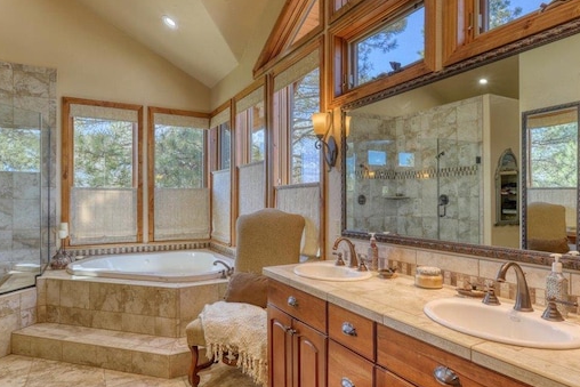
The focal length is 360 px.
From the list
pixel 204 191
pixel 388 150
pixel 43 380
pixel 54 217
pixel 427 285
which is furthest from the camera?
pixel 204 191

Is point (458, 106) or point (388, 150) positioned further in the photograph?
point (388, 150)

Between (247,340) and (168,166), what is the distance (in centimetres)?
308

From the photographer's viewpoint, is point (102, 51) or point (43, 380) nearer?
point (43, 380)

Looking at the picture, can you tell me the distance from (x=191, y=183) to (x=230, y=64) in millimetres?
1664

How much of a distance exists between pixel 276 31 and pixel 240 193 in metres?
1.76

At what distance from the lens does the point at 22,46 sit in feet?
12.5

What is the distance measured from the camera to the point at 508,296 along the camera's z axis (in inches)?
57.9

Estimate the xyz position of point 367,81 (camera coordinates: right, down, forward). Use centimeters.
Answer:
(50, -73, 235)

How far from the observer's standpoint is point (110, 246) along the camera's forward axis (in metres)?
4.24

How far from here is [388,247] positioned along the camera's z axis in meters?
2.07

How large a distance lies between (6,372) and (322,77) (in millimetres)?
3257

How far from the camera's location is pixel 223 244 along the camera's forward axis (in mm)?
4402

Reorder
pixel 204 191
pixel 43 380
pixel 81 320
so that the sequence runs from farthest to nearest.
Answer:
pixel 204 191 > pixel 81 320 > pixel 43 380

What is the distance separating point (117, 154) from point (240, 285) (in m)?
2.75

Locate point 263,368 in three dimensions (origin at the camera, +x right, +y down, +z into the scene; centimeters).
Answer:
(-17, 106, 217)

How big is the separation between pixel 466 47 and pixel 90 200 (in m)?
4.13

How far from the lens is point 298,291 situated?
5.98ft

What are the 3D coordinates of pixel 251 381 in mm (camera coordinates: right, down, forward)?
(-282, 1373, 2590)

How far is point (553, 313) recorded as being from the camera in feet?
3.85

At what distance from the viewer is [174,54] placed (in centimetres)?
440

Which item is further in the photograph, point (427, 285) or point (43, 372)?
point (43, 372)

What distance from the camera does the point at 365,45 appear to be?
7.96 ft
